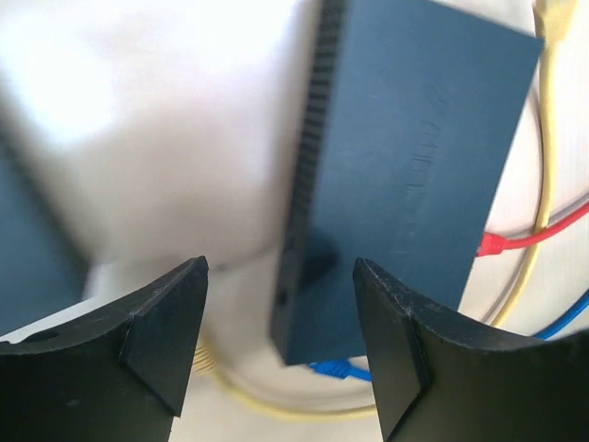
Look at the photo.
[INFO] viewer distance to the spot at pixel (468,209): 17.4 cm.
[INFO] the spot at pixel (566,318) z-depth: 27.9 cm.
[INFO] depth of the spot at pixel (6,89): 11.7 cm.
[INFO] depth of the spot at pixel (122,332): 7.8 cm.
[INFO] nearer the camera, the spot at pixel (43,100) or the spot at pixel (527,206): The spot at pixel (43,100).
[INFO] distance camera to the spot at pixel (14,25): 11.3 cm.
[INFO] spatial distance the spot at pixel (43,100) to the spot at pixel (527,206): 25.5 cm.
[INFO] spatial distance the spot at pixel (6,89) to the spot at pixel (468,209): 18.7 cm.
